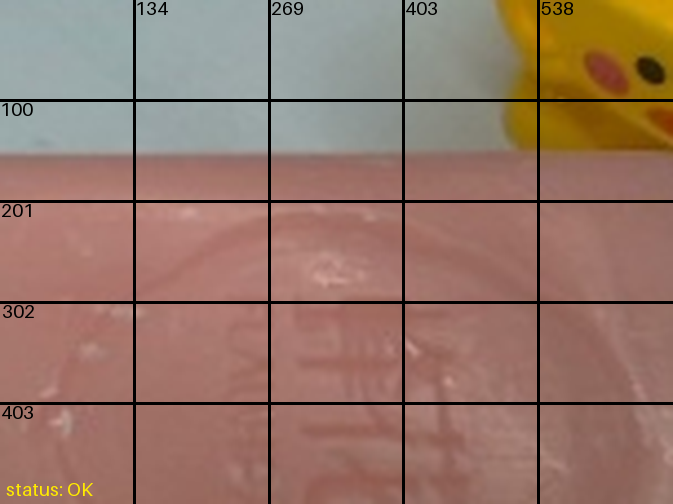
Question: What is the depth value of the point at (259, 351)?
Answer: 7.4cm.

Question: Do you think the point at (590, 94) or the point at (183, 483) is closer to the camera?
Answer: The point at (183, 483).

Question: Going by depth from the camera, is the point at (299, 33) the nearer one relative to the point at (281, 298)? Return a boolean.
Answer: False

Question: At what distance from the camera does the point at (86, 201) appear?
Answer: 8.0cm.

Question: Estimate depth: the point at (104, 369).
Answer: 7.2cm.

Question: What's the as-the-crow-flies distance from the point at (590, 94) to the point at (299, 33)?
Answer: 8.4cm.

